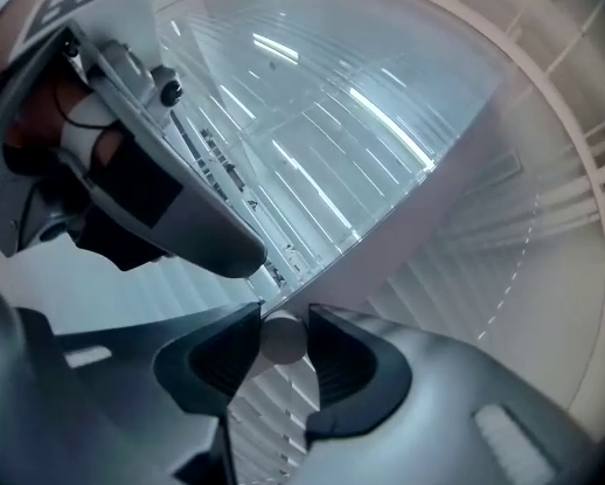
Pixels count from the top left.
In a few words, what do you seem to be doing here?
Gripping a grey round piece near pale slats
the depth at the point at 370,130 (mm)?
Roughly 186 millimetres.
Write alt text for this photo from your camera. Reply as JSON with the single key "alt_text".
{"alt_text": "Wide-angle view of dark gripper jaws around a grey round piece, with pale slats and bright streaks behind and a mechanical device at upper left."}
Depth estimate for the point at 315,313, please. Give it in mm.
That's 96 millimetres.
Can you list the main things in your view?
Gripper jaws, a small grey round piece, pale slats, bright streaks, a dark mechanical device
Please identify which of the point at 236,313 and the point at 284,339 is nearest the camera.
The point at 236,313 is closer.
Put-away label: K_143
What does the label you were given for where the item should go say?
The label says K_143.
